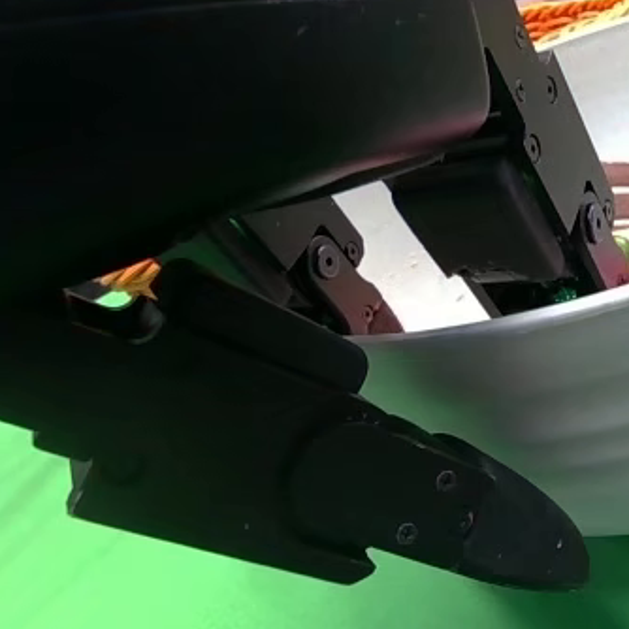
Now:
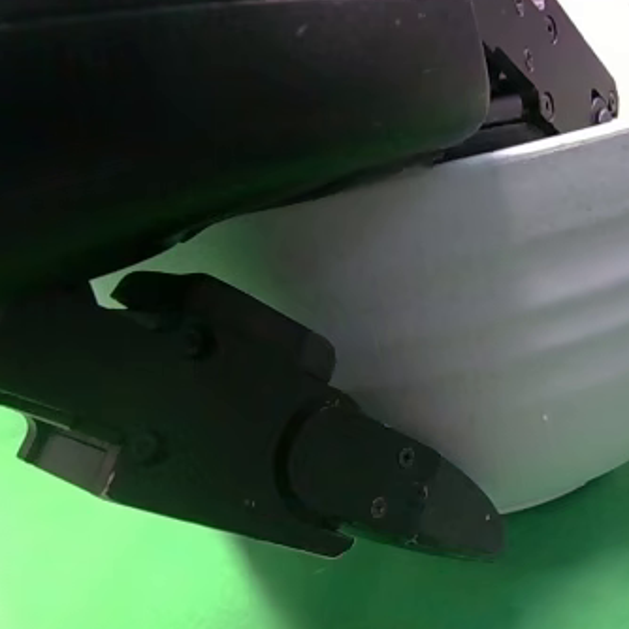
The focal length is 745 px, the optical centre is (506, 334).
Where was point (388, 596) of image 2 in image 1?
[618, 541]
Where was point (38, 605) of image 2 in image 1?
[305, 598]
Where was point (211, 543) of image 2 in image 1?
hidden
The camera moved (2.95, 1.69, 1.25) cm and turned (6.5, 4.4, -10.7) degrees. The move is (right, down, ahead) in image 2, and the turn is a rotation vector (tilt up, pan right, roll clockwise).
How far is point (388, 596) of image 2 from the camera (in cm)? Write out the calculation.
Same point in image 1: (618, 541)
Lens distortion: small
With the camera's turn undone = (618, 541) rotated by (-6.5, -4.4, 10.7) degrees = (514, 646)
Shift in x = 514 - 388 = 126 px
Pixels from centre = 514 - 506 = 8 px
Depth = (focal length * move right - pixels from centre * move ahead) / shift = (745 * 2.95 - 8 * 1.25) / 126 = (2197.75 - 10) / 126 = 2187.75 / 126 = 17.4 cm
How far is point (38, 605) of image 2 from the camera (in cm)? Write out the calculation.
Same point in image 1: (305, 598)
Lens distortion: too large to triangulate
Depth by eye ≈ 18.4 cm
